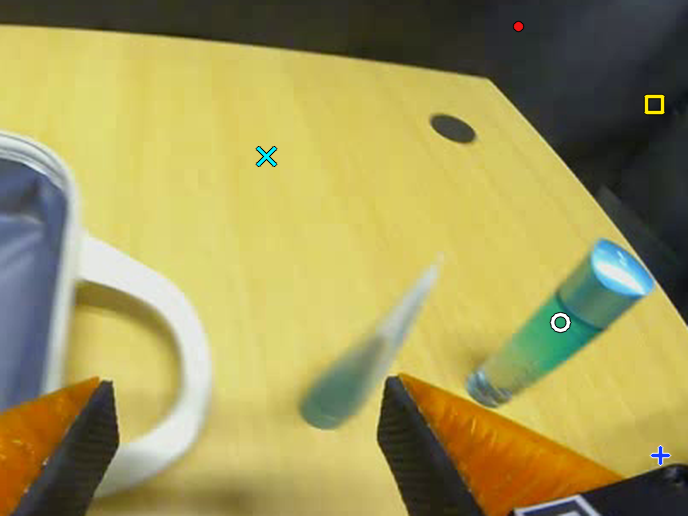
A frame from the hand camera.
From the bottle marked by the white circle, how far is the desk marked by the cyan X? 27.2 cm
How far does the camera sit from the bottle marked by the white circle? 27.1 cm
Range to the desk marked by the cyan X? 42.7 cm
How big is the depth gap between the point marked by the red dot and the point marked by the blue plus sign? 26.1 cm
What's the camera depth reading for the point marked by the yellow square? 67.9 cm
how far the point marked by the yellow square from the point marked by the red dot 26.5 cm
